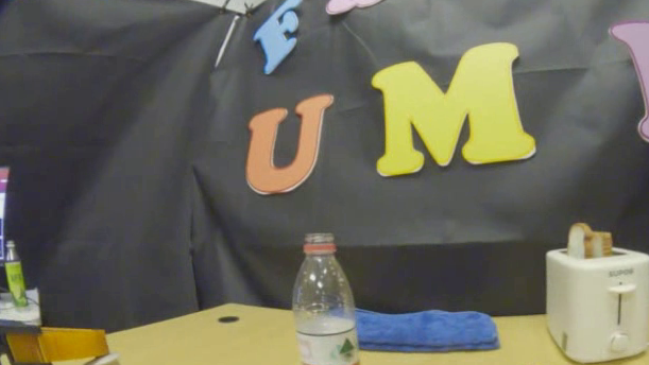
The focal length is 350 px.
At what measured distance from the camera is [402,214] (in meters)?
0.731

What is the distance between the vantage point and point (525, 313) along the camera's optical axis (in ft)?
1.804

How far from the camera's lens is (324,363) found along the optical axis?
0.279 meters

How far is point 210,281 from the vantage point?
1.162m

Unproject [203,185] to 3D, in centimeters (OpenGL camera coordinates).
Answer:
(-47.1, 0.2, -125.6)

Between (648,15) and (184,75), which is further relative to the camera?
(184,75)

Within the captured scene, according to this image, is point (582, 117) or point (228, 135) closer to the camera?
point (582, 117)

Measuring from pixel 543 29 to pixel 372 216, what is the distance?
64.8 cm

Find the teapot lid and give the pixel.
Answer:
[102, 364]

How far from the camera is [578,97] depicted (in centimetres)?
51.7

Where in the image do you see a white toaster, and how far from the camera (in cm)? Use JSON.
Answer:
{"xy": [599, 302], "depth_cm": 28.6}

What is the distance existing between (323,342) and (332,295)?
0.051m

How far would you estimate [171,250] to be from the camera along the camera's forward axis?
1.211 m

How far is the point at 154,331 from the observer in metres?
0.671

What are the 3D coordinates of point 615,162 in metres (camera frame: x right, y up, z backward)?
(0.513, 0.061, -0.452)

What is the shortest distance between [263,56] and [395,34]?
0.587 m

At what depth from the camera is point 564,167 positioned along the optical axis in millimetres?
518

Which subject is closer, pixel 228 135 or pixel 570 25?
pixel 570 25

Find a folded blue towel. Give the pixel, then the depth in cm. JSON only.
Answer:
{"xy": [426, 329], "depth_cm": 53.8}

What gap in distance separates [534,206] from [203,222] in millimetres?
1103
